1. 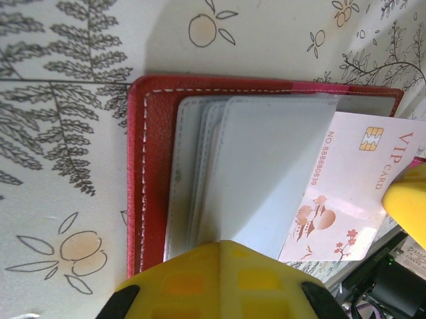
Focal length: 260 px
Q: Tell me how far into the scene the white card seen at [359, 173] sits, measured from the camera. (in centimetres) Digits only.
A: 12.3
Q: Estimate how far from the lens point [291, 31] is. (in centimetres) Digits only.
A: 8.5
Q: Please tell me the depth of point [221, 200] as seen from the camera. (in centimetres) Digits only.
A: 8.4
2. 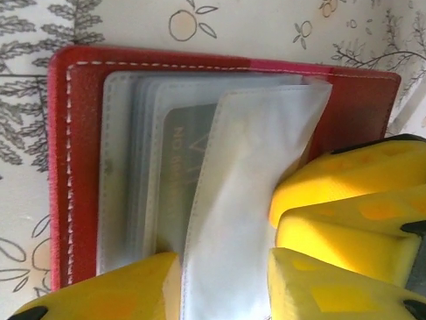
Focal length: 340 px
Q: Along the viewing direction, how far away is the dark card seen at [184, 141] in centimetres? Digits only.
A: 9.4
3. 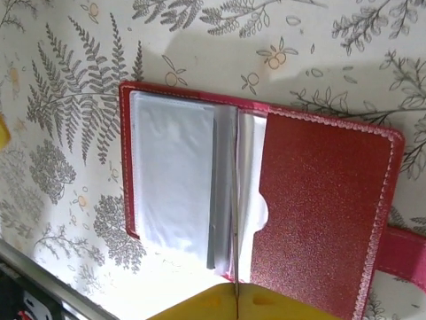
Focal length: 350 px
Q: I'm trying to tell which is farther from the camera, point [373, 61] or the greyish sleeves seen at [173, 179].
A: greyish sleeves seen at [173, 179]
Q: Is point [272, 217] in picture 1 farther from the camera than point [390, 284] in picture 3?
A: No.
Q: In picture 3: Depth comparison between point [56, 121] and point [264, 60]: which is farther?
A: point [56, 121]
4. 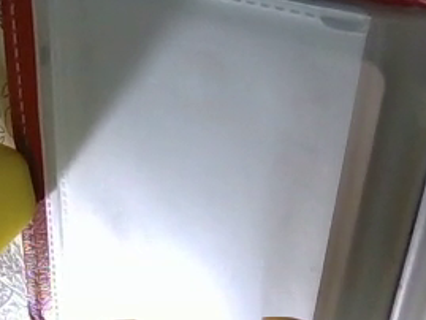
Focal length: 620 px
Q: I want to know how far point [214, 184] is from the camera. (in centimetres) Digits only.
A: 10.0
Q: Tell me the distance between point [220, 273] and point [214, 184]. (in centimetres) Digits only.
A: 1.7
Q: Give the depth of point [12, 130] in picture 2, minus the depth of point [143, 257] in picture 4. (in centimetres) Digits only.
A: -4.6
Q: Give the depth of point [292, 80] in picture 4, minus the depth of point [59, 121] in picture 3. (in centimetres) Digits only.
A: -18.8
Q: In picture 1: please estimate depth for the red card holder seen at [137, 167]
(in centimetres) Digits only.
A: 6.8
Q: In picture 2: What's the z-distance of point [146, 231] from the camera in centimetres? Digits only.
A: 9.6
